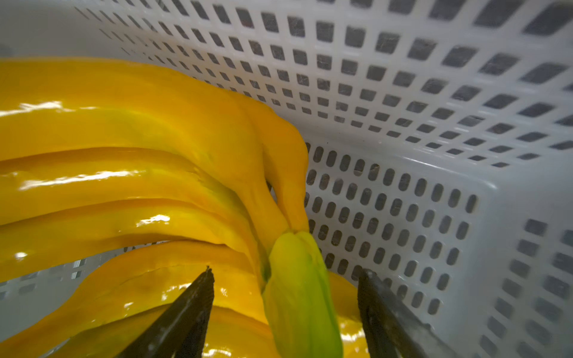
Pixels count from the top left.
> Which side would I find the white basket seen at (434,93) on relative to my fingers, left or right? Format: JSON
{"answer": "right"}
> For alignment with the white basket seen at (434,93), how much vertical motion in the tool frame does the gripper need? Report lengths in millimeters. Format: JSON Use signs: + is down.
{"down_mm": -78}
> Measured only along the gripper's pointing direction, how far away from the fingertips is the white basket seen at (434,93)? Report lengths in millimeters. Format: JSON
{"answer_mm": 20}
